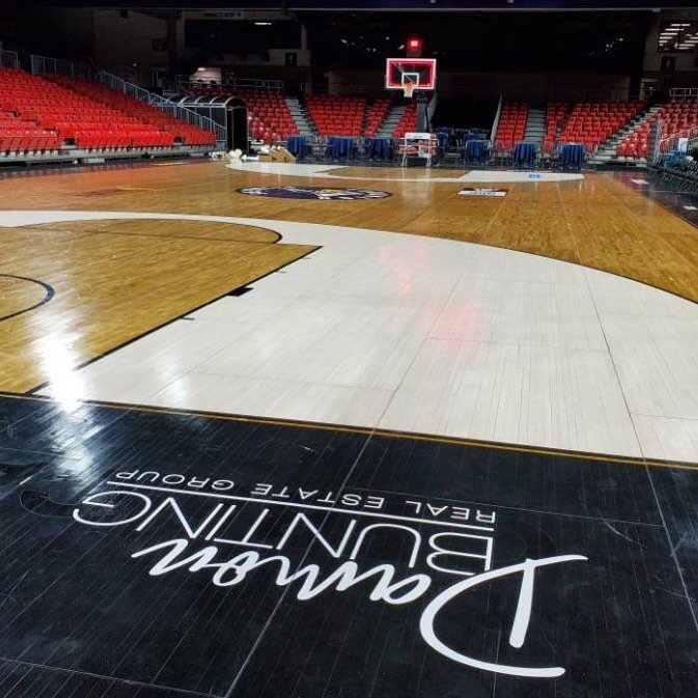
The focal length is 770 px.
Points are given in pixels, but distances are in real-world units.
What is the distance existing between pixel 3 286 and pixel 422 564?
16.1ft

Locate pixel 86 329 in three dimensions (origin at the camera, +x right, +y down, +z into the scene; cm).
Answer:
(-166, -12, 489)

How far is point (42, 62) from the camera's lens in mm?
28172

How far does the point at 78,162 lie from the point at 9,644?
21.9m

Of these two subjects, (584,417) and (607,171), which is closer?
(584,417)

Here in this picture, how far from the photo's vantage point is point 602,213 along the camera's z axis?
12.2 metres

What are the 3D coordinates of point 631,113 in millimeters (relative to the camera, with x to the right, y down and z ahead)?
(11150, -9305, 30531)

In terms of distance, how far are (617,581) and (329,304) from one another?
12.1 feet

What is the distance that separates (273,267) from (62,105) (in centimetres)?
2037

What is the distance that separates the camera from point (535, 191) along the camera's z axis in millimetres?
16359

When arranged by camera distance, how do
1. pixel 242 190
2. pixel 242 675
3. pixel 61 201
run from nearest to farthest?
pixel 242 675 → pixel 61 201 → pixel 242 190

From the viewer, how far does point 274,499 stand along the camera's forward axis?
2.72 m

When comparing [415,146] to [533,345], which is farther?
[415,146]

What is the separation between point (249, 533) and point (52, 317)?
3.23 metres

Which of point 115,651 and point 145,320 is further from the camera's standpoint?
point 145,320

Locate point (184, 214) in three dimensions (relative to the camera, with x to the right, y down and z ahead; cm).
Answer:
(-235, -192, 1099)

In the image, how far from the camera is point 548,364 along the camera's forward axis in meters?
4.34

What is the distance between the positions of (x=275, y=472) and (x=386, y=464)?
435 mm

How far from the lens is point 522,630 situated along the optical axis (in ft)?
6.68

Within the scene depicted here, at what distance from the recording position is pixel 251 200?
13.0 m

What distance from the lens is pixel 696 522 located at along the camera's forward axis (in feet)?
8.57

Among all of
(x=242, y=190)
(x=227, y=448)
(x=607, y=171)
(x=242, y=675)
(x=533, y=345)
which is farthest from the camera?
(x=607, y=171)

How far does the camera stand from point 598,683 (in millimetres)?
1840
